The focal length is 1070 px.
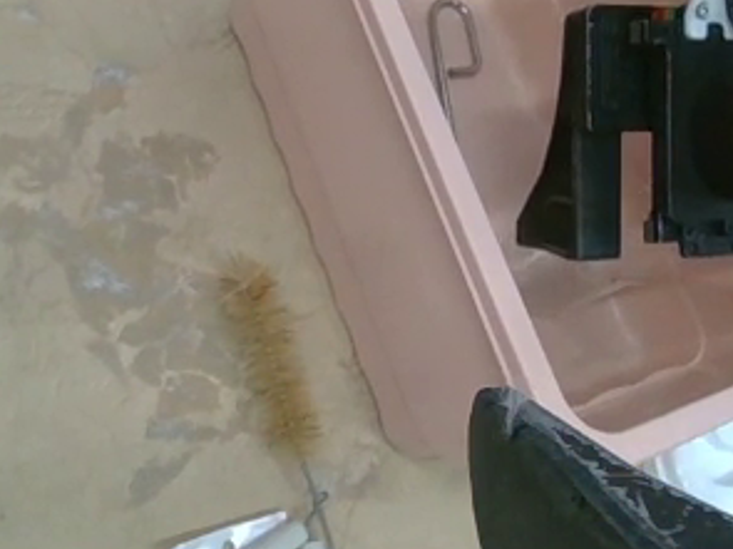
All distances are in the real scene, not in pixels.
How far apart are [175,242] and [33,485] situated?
0.415ft

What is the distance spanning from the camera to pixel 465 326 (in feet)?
1.309

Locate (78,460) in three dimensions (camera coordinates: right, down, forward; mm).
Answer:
(-120, 77, 432)

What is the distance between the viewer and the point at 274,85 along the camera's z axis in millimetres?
506

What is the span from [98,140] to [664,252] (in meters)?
0.294

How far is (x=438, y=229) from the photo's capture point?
1.301 ft

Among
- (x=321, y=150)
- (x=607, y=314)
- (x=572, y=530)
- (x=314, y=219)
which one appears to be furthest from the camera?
(x=607, y=314)

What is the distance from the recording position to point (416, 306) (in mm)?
434

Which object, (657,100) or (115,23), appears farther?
(115,23)

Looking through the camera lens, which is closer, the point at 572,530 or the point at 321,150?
the point at 572,530

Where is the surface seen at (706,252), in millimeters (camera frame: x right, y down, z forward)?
(132, -9, 437)

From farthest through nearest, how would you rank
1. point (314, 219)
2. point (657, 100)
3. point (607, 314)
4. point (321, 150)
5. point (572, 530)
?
1. point (607, 314)
2. point (314, 219)
3. point (321, 150)
4. point (657, 100)
5. point (572, 530)

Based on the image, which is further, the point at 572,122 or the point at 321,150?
the point at 321,150

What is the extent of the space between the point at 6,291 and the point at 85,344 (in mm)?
40

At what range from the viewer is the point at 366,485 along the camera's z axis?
0.492 meters

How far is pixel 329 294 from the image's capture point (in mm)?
514

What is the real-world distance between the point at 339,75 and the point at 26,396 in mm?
185

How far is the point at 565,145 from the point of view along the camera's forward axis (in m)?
0.458

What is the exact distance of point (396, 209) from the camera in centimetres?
42.5

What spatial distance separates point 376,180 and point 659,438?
0.144m

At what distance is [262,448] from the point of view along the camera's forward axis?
472 mm

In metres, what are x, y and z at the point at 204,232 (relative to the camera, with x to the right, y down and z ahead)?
(-0.076, -0.020, 0.492)

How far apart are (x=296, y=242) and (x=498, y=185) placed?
12.7 cm
